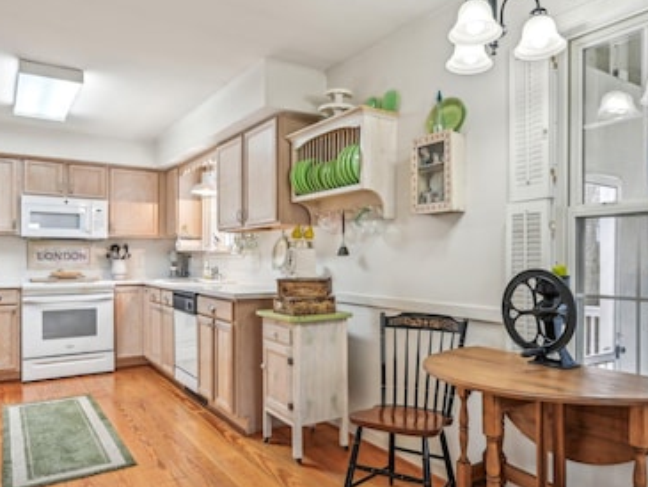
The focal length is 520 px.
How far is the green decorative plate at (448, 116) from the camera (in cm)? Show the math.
Opposite edges: (427, 114), (466, 114)
Actual size ≈ 21.0 cm
Apparent size = 466 − 427 = 39 px
Depth = focal length × actual size / apparent size = 520 × 21.0 / 39 = 280.0 cm
